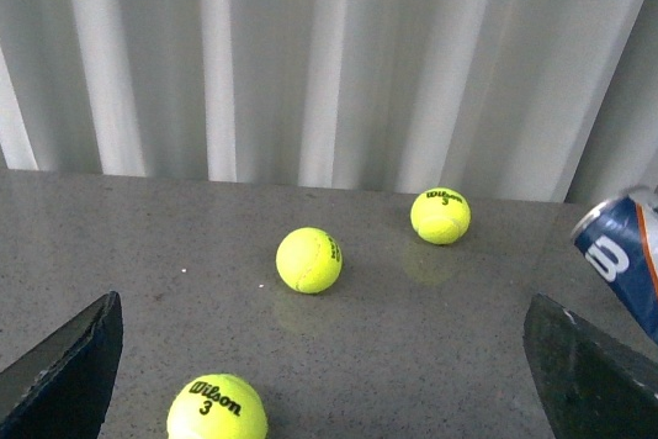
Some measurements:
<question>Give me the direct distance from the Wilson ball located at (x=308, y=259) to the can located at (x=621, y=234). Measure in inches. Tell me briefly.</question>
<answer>Roughly 10.1 inches.</answer>
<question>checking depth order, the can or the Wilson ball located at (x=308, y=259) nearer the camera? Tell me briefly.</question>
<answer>Going with the can.</answer>
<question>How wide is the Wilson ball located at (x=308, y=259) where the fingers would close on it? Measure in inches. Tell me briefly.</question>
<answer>2.6 inches or so.</answer>
